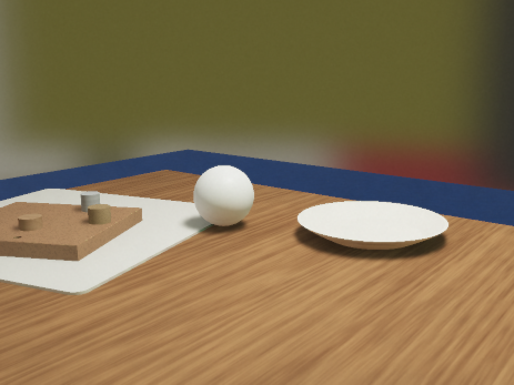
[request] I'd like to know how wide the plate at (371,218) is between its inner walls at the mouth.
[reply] around 150 mm
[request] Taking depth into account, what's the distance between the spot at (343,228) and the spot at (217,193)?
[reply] around 142 mm
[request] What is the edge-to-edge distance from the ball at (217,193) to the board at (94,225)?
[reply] around 66 mm
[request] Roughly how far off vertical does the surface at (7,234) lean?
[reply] around 90°
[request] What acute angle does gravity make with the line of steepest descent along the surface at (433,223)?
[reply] around 58°
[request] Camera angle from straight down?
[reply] around 77°
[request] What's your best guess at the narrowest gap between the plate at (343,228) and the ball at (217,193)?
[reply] around 52 mm
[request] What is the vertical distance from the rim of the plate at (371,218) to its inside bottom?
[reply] around 14 mm
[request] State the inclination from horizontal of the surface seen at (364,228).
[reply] around 0°
